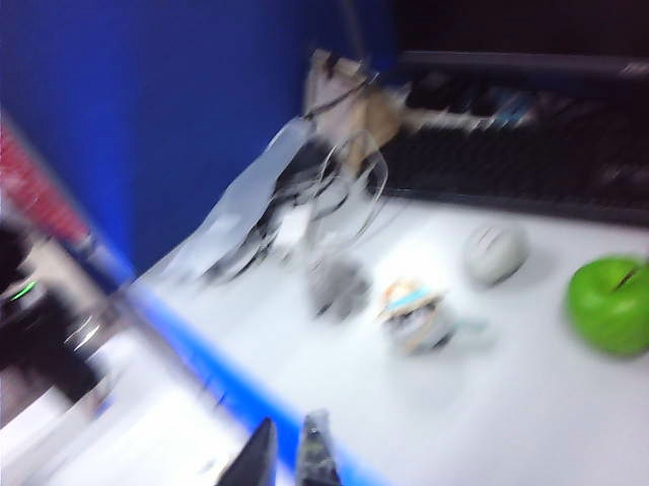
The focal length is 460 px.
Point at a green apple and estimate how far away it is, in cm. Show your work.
Location: (608, 303)
Edges: (605, 255), (605, 353)
Apparent size = 353 - 255 = 98 px
Physical size ~ 8.3 cm
Distance from the camera = focal length * physical size / apparent size = 460 * 8.3 / 98 = 39.0 cm
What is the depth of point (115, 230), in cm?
68.3
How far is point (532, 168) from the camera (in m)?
0.55
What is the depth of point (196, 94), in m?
0.71
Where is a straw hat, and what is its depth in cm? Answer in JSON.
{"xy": [408, 298], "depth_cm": 44.6}
